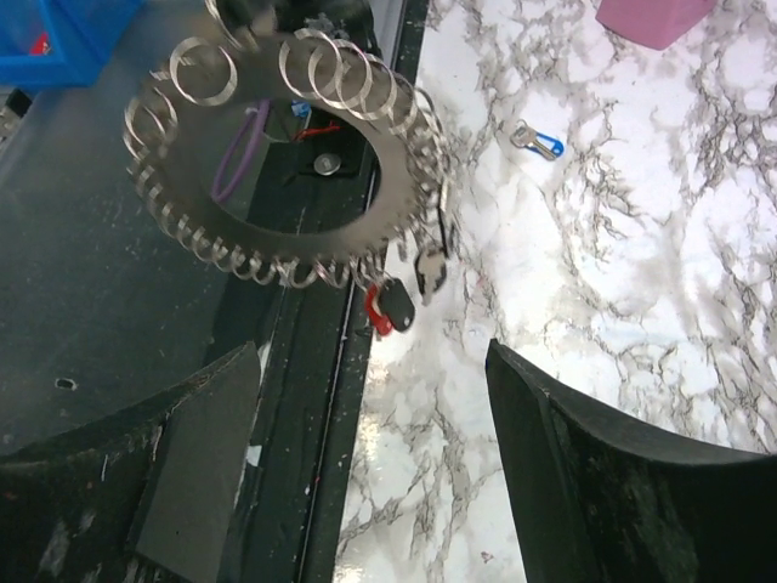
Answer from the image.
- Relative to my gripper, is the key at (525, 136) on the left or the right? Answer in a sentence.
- With respect to the fingers, the key at (525, 136) is located on the right.
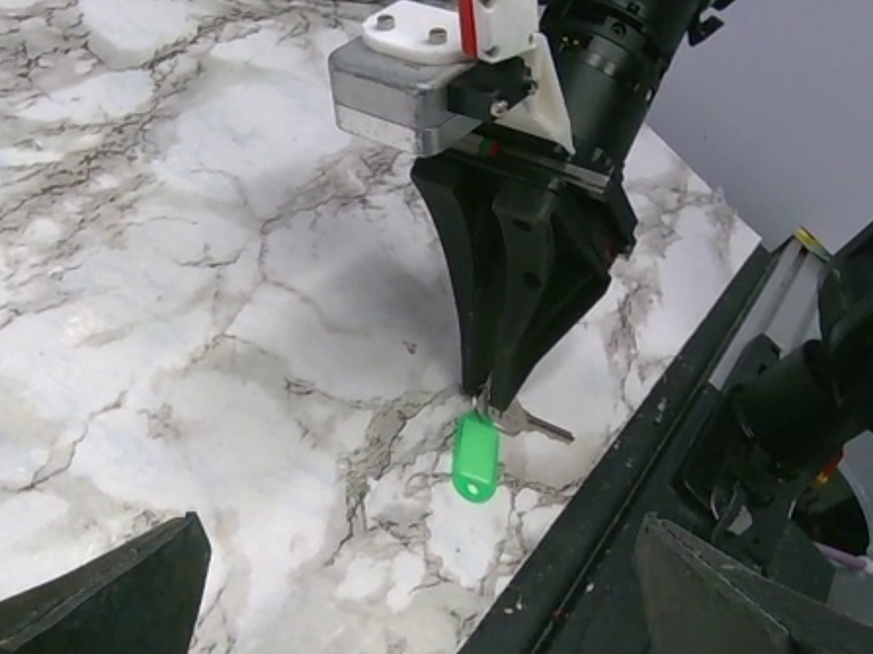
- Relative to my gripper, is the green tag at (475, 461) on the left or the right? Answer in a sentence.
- With respect to the fingers, the green tag at (475, 461) is located on the right.
